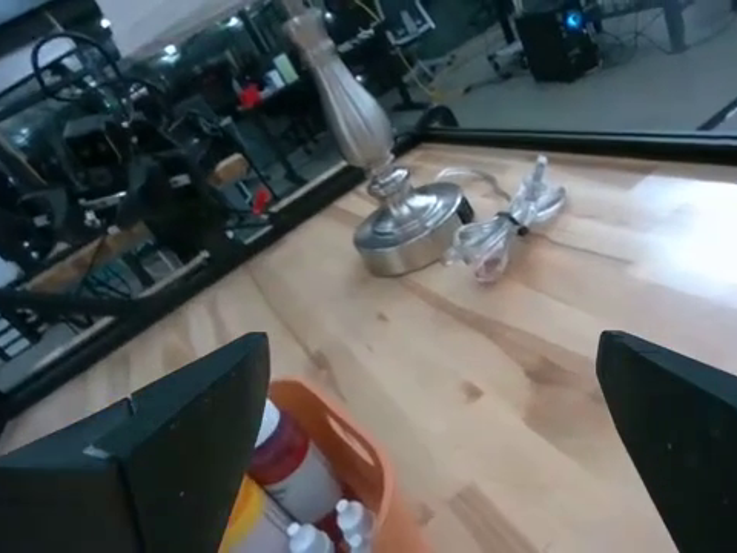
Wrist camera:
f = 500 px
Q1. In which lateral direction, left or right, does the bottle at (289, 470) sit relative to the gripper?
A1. Left.

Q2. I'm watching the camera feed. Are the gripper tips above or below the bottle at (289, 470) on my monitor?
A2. Above.

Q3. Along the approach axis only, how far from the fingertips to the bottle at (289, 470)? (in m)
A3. 0.105 m.

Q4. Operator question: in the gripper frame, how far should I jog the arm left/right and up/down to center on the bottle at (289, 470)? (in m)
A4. 0.066 m left / 0.125 m down.

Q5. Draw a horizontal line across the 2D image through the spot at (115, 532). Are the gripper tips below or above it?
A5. Above.

